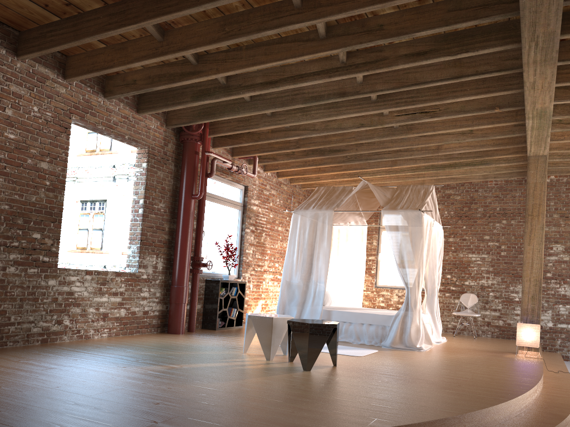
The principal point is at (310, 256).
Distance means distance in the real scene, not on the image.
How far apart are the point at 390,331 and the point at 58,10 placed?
5772 millimetres

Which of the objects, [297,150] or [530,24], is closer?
[530,24]

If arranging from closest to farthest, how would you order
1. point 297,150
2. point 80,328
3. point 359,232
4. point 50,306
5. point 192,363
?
point 192,363 → point 50,306 → point 80,328 → point 297,150 → point 359,232

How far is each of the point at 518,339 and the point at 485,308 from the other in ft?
10.2

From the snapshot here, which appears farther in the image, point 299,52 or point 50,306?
point 50,306

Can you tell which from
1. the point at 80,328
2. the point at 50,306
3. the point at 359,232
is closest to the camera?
the point at 50,306

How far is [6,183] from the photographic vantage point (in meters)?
5.20

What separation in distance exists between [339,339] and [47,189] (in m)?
4.58

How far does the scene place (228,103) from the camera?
22.7 feet

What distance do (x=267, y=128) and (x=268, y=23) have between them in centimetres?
274

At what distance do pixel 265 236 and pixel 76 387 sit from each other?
6.68 m

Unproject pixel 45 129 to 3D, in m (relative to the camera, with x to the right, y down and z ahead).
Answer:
(-3.00, -1.43, 5.57)

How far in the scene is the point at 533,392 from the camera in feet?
16.2

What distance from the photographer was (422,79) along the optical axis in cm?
577

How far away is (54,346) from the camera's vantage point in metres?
5.55

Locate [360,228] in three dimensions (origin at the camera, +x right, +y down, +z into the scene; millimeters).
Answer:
(1022, -551, 9759)

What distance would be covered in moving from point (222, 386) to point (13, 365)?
1.95 m

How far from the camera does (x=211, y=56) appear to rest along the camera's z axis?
18.4 feet

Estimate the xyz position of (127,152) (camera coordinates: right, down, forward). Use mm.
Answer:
(-7964, -4546, 21467)

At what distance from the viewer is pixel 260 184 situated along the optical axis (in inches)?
390

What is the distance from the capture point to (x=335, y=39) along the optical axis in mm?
4975

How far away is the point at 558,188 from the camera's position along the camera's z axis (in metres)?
9.90

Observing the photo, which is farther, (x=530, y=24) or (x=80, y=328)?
(x=80, y=328)
